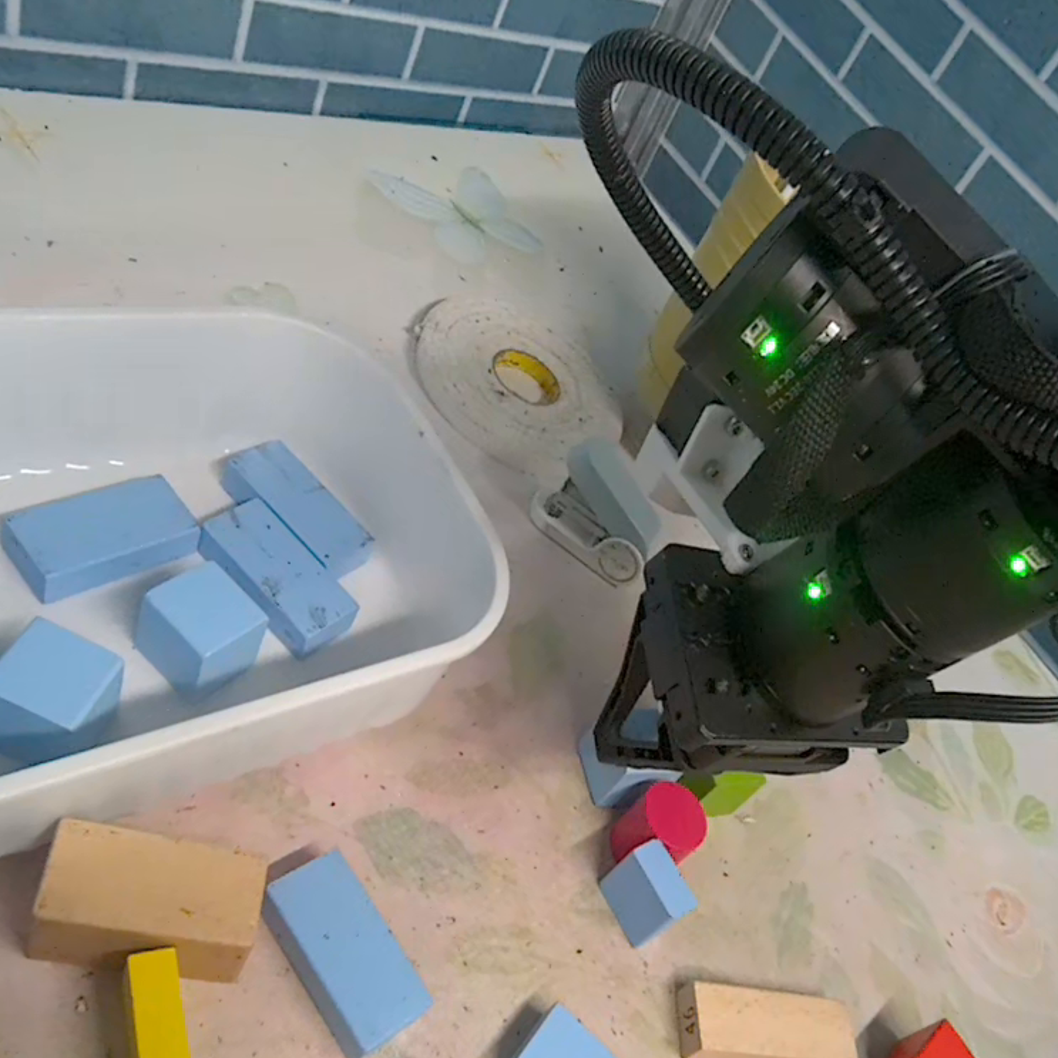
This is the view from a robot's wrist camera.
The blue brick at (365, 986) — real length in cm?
about 6.0 cm
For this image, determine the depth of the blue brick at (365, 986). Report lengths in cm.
about 30.6 cm
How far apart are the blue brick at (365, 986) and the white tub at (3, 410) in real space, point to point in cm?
about 22.4 cm
